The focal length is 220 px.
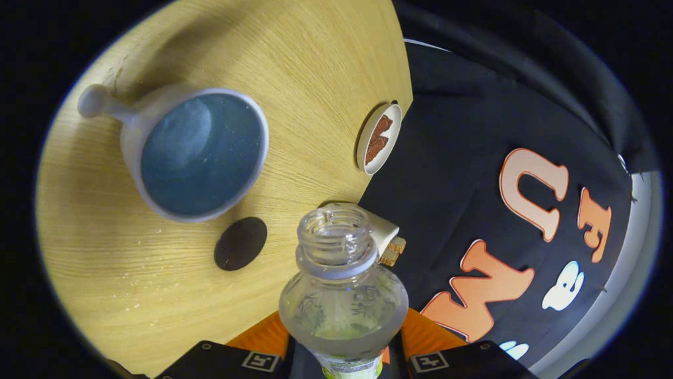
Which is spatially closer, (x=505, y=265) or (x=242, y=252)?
(x=242, y=252)

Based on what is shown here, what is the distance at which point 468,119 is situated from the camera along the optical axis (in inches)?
25.52

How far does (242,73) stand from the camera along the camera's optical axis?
0.523ft

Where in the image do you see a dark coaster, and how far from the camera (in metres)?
[240, 243], 0.291 metres

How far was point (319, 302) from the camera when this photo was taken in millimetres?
82

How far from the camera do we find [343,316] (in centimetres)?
7.8

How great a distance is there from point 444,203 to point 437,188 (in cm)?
5.8

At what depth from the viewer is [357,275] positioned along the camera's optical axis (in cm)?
7.9

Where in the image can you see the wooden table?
(119,284)

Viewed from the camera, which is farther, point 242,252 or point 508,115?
point 508,115

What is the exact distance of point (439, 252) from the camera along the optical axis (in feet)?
1.898

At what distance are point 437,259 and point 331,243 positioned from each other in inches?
24.59

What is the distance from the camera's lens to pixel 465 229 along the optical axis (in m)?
0.570

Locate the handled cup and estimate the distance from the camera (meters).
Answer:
(201,155), 0.146 meters

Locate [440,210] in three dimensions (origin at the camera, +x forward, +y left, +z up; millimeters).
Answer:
(612, -320, -70)

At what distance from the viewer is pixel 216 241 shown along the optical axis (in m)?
0.245

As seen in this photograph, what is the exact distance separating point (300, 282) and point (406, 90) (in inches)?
26.85

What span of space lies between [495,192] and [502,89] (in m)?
0.536

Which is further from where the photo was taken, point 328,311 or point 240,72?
point 240,72

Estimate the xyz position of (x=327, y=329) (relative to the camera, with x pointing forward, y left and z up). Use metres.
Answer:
(0.077, 0.005, -0.070)
